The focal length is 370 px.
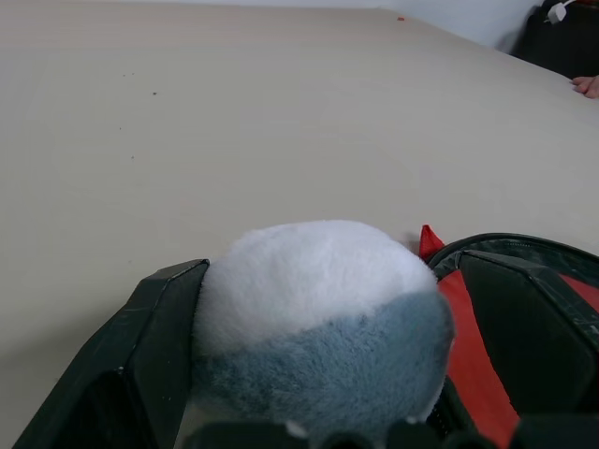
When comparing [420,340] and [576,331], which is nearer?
[576,331]

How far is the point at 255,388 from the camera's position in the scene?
74 millimetres

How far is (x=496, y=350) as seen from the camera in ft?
0.281

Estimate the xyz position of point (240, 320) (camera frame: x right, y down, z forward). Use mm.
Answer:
(-13, 20, 80)

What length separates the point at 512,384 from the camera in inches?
3.11

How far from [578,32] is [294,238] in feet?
3.528

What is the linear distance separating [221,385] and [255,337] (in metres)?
0.013

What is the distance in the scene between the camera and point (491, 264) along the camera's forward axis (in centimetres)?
8.7

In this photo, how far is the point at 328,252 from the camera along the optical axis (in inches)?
3.34

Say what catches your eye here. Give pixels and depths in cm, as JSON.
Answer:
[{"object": "soft whitish-grey ball", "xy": [317, 310], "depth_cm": 7.7}]

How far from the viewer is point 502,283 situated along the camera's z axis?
0.083 metres

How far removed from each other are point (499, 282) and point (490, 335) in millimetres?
14

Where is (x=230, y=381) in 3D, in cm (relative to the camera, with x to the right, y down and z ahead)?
(-1.5, 3.2, 7.7)

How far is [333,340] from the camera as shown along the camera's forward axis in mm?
75

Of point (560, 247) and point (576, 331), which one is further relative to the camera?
point (560, 247)

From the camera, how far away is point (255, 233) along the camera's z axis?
0.322 feet

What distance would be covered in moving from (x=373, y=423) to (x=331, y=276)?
3.0 centimetres

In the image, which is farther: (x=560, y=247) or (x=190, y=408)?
(x=560, y=247)
